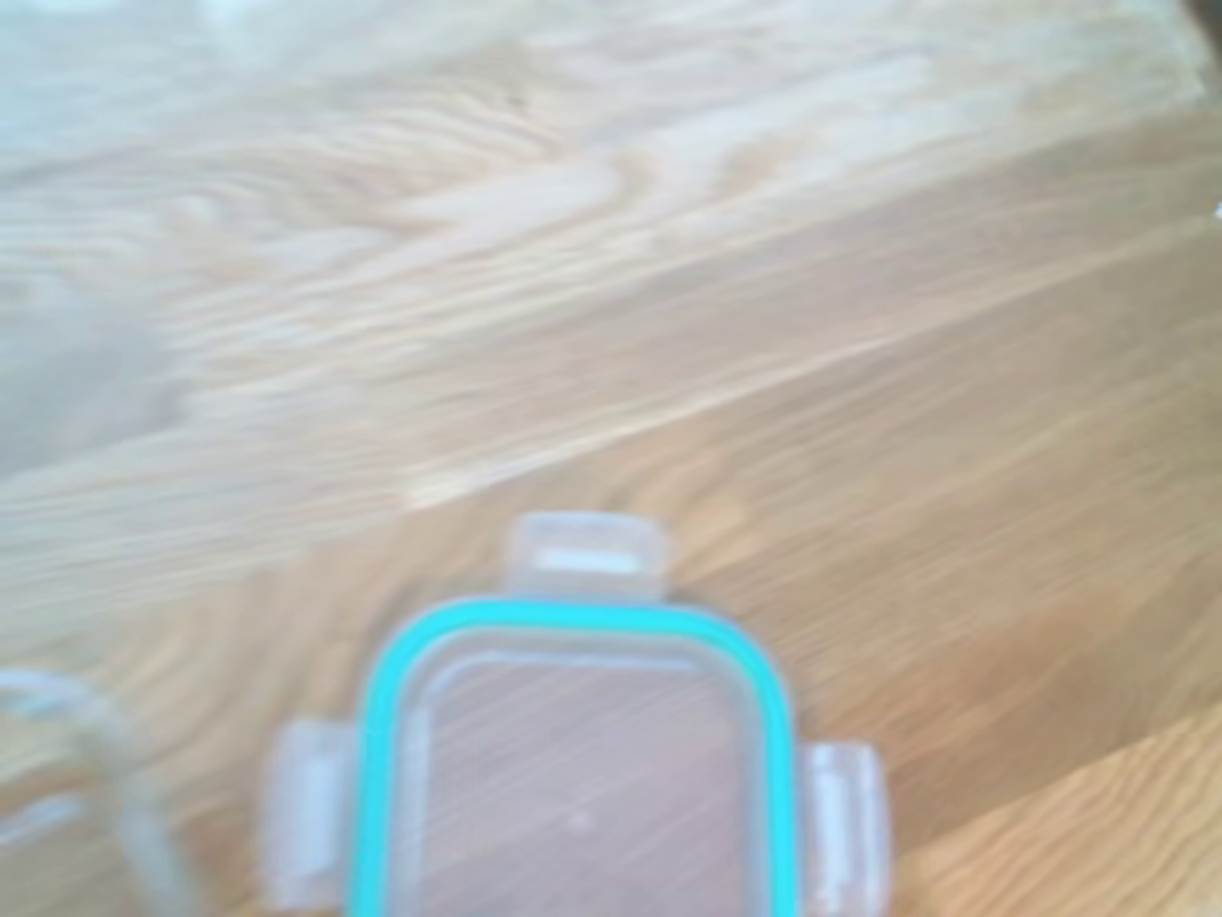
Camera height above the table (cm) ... 35.7
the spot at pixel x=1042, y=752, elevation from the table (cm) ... 0.0
